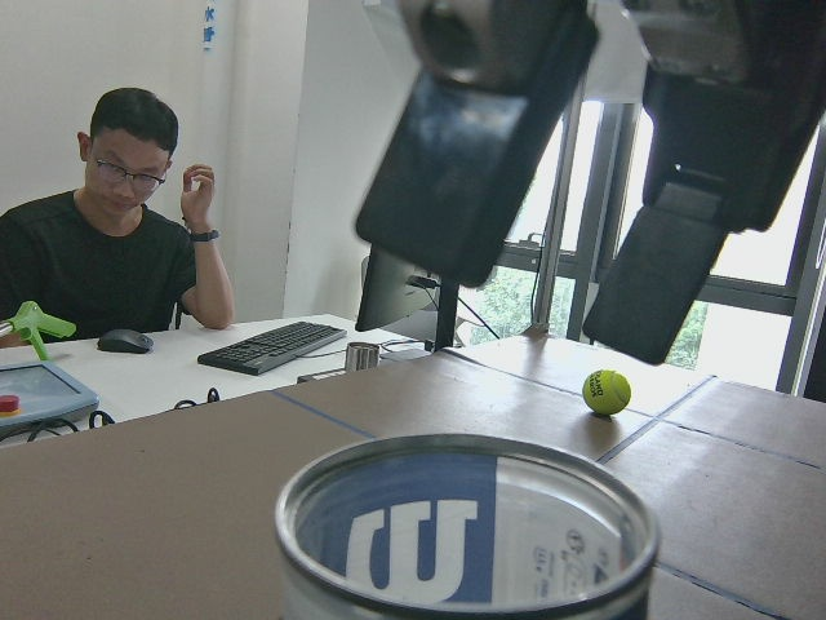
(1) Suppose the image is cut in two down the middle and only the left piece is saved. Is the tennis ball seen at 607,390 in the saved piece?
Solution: No
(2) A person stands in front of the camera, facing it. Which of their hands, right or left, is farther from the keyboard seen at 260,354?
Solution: Left
